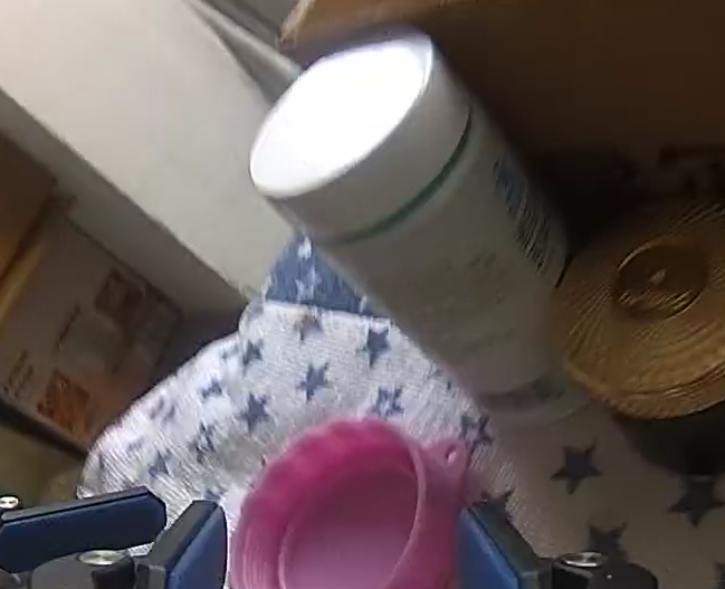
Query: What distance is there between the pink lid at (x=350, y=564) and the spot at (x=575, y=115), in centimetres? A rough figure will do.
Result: Approximately 16 cm.
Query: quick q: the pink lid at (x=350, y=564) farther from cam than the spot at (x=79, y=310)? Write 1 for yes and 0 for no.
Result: 0
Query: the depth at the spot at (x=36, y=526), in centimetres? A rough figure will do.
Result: Approximately 24 cm.
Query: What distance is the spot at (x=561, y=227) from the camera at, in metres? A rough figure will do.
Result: Approximately 0.24 m.
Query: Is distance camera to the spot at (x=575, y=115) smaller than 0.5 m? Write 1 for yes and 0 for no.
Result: 1
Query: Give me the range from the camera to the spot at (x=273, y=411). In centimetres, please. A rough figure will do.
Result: Approximately 34 cm.
